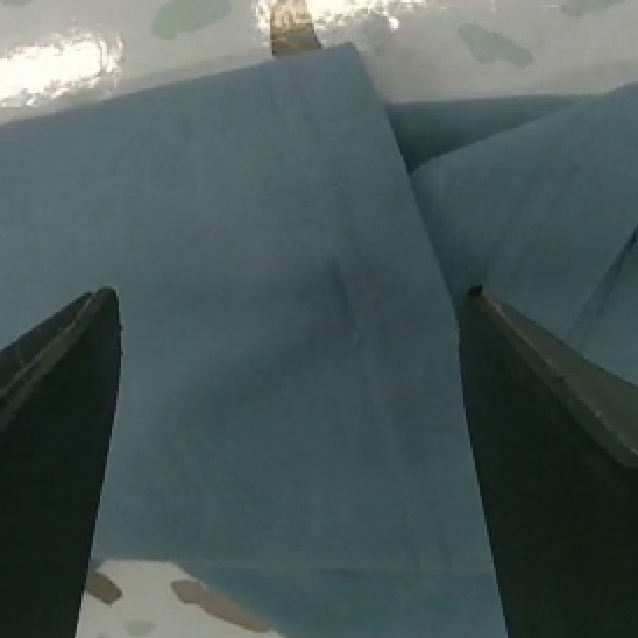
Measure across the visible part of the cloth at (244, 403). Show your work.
True size ≈ 13.6 cm
Endpoints: (225, 589), (280, 61)
Apparent size = √((280 - 225)² + (589 - 61)²) = 531 px
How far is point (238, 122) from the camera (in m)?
0.213
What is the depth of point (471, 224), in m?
0.212
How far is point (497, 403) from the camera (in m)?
0.121
